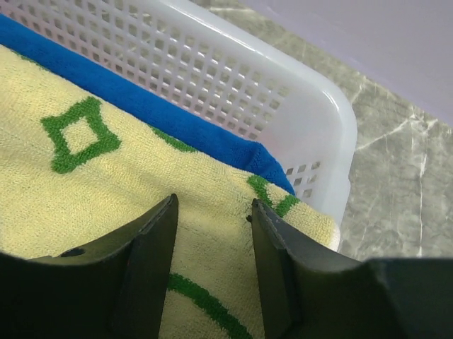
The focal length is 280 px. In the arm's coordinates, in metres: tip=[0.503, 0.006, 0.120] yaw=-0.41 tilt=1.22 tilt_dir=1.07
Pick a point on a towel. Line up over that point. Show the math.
Towel: at (87, 167)
Going straight down, the gripper lands at: (214, 204)
Gap right in the picture ≈ -0.066 m
Gap up in the picture ≈ 0.015 m
Picture right, in the arm's axes = (cos(yaw), sin(yaw)) = (cos(-0.41), sin(-0.41)) = (0.917, -0.399)
Picture up, in the arm's axes = (-sin(yaw), cos(yaw)) = (0.399, 0.917)
Move = gap right × picture right + gap up × picture up = -0.066 × (0.917, -0.399) + 0.015 × (0.399, 0.917) = (-0.055, 0.040) m
Goal = tip + move = (0.503, 0.006) + (-0.055, 0.040) = (0.448, 0.046) m
Length of the move = √((-0.055)² + 0.040²) = 0.068 m
Lined up before moving (within 0.02 m)? 0.068 ≥ 0.02, so no
